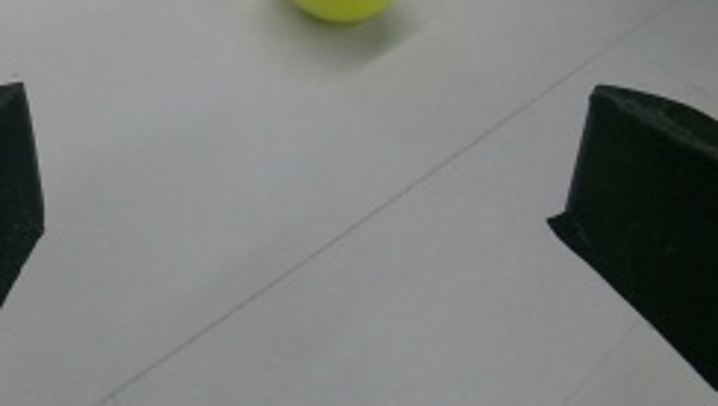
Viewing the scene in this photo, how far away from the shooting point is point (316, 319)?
0.22m

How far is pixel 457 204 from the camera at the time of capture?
0.869 ft

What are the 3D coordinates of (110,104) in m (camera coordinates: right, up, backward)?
(-0.105, 0.042, -0.257)

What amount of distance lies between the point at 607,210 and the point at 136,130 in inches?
7.94

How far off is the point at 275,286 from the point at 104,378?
0.06 m

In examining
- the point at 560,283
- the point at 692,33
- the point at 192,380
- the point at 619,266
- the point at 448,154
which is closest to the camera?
the point at 619,266

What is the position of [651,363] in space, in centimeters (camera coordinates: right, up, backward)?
(10.0, -5.6, -24.2)

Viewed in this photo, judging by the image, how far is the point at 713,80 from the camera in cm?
35.1

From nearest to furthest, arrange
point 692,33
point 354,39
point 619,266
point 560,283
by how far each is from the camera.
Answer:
point 619,266 < point 560,283 < point 354,39 < point 692,33

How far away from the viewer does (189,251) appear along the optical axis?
22.4 centimetres

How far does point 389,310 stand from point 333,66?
12.4 centimetres

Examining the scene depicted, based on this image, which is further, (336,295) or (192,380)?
(336,295)

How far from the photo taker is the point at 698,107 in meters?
0.34

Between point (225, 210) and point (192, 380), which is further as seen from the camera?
point (225, 210)

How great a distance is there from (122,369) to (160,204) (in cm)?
6.4

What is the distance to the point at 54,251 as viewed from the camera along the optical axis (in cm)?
21.1

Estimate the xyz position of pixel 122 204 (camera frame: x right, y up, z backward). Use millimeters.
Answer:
(-89, -1, -229)

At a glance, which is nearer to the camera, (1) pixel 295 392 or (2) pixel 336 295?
(1) pixel 295 392

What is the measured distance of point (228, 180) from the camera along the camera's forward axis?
0.25m

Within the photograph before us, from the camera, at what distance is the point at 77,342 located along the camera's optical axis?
0.20 meters

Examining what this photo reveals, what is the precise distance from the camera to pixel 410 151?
0.28m

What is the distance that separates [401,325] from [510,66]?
0.16 metres

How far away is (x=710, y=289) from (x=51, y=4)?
29.9 cm
